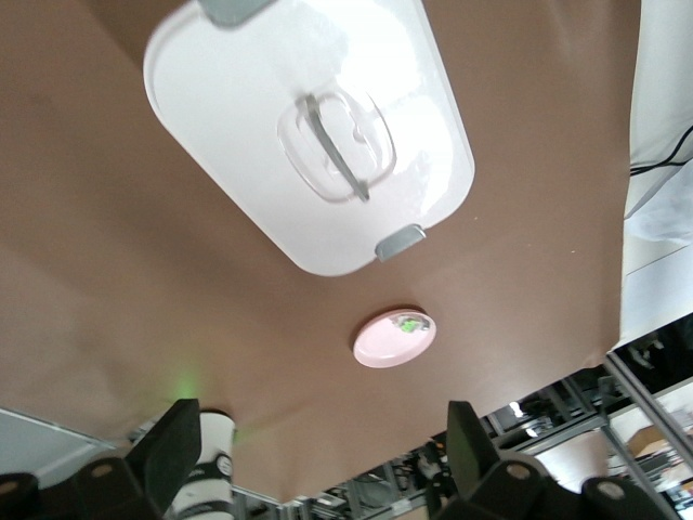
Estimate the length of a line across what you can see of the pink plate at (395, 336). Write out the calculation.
True size ~ 18.1 cm
Edge pixels: (356, 357), (431, 319)
Apparent size = sqrt((431 - 356)**2 + (357 - 319)**2) = 84 px
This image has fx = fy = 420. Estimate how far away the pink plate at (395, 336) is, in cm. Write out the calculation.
Distance from the camera = focal length * true size / apparent size = 420 * 18.1 / 84 = 90.5 cm
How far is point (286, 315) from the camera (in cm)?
77.6
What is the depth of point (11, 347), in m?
0.661
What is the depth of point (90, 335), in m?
0.685
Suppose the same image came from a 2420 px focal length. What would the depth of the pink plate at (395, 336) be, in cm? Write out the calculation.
Distance from the camera = focal length * true size / apparent size = 2420 * 18.1 / 84 = 521.5 cm
